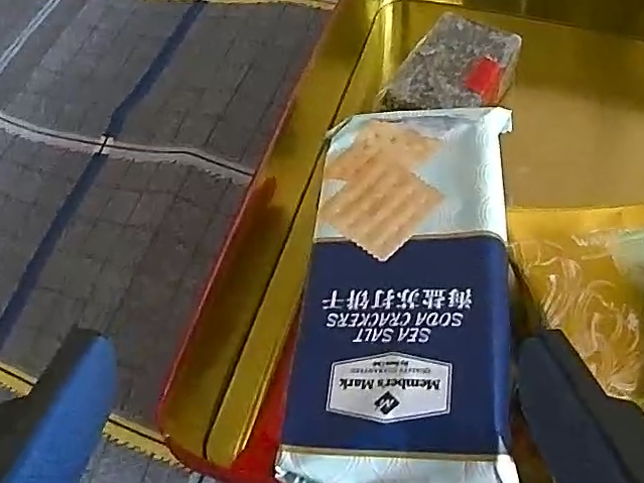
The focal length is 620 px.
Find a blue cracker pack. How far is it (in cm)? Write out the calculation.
Location: (400, 362)
Edges: (299, 320), (509, 313)
Size in the image = √((509 - 299)² + (320 - 313)²) = 210 px
Physical size ≈ 5.3 cm
Distance from the camera = focal length · physical size / size in the image = 620 · 5.3 / 210 = 15.6 cm
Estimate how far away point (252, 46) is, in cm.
29.1
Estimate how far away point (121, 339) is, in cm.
20.8
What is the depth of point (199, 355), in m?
0.162
